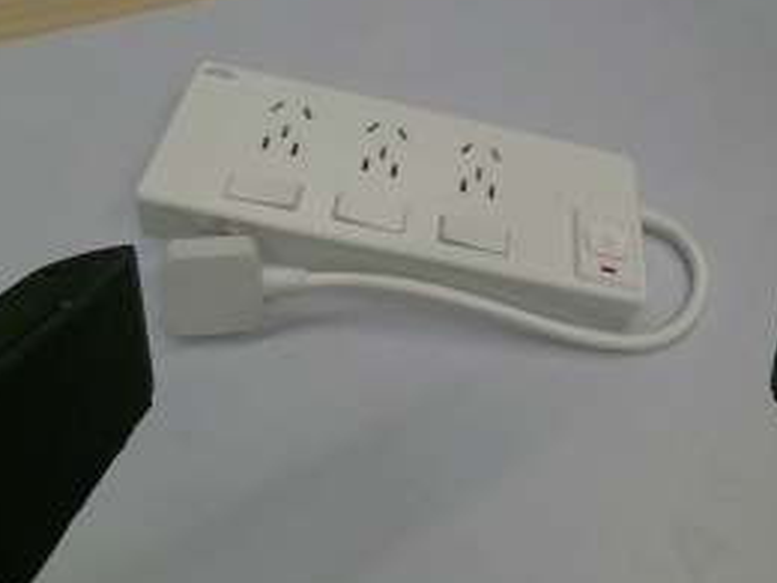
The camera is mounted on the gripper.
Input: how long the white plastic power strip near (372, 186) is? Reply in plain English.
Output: Around 8.3 inches long.
